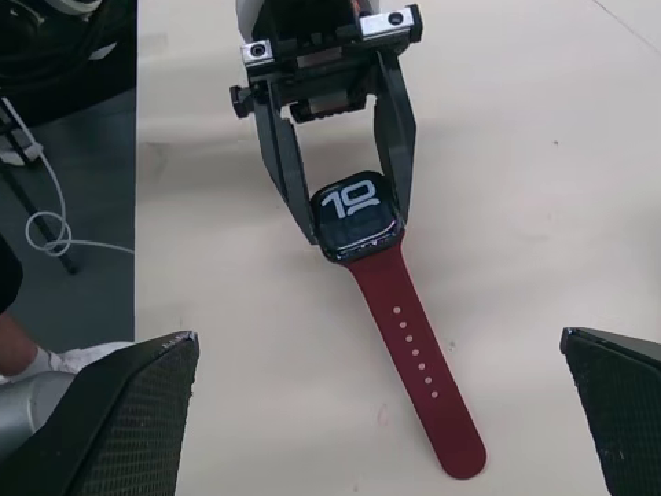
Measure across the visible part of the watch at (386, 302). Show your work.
Actual size ≈ 12.3 cm
Edges: (343, 181), (447, 471)
Size in pixels = √((447 - 343)² + (471 - 181)²) = 308 px
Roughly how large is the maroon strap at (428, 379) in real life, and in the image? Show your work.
Actual size ≈ 9.7 cm
Edges: (374, 254), (470, 477)
Size in pixels = √((470 - 374)² + (477 - 254)²) = 243 px
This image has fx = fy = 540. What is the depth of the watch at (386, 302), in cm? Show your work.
Depth = focal length × actual size / size in pixels = 540 × 12.3 / 308 = 21.6 cm
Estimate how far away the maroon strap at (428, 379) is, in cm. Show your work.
Depth = focal length × actual size / size in pixels = 540 × 9.7 / 243 = 21.6 cm
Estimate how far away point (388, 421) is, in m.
0.235
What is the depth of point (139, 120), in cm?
39.5
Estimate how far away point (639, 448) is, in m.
0.078
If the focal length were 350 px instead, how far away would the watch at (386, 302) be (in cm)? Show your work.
Depth = focal length × actual size / size in pixels = 350 × 12.3 / 308 = 14.0 cm
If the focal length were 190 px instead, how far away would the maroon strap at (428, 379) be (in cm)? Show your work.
Depth = focal length × actual size / size in pixels = 190 × 9.7 / 243 = 7.6 cm
